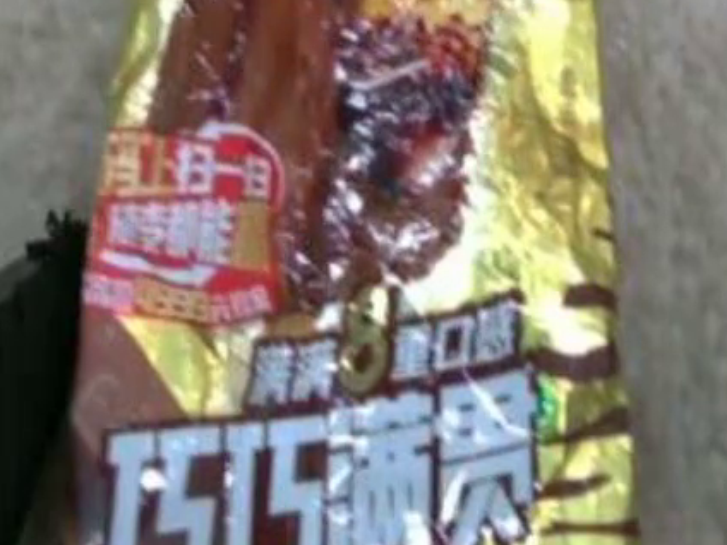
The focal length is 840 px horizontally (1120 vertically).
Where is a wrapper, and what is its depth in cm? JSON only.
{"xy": [352, 539], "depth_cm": 10.0}
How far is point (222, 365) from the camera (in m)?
0.104
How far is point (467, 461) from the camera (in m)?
0.106
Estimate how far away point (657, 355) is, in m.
0.125
